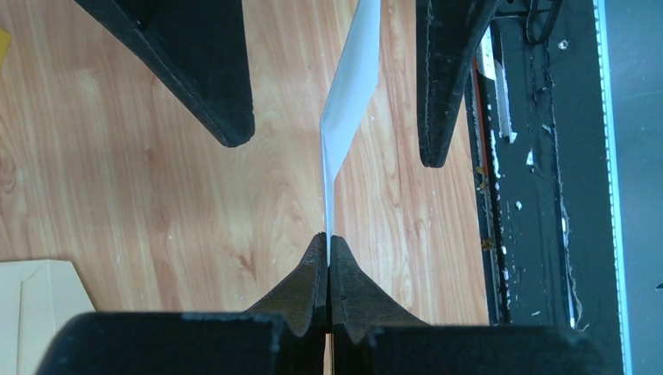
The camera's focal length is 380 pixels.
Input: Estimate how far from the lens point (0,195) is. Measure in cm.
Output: 26.5 cm.
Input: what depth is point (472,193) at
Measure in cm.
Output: 33.4 cm.
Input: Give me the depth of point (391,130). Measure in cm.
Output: 31.8 cm.
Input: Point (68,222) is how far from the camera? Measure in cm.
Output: 27.4 cm.
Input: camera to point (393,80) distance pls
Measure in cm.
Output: 31.7 cm.
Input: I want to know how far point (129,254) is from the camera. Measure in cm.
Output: 28.2 cm.
